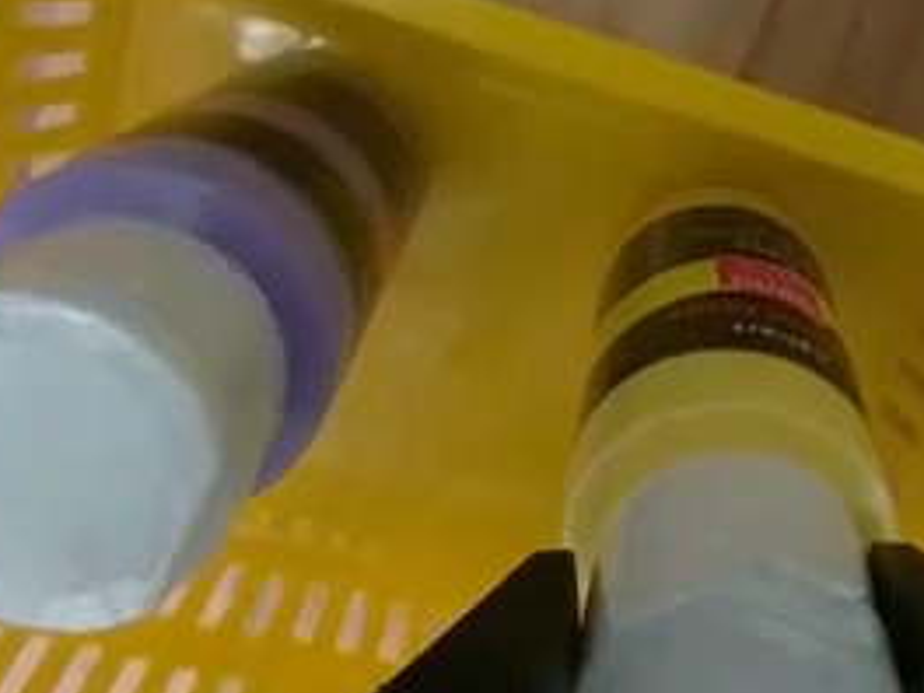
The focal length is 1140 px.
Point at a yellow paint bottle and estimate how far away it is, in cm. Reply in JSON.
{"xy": [733, 502], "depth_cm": 9.6}
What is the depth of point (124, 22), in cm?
15.9
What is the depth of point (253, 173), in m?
0.103
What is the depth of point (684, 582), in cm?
8.9
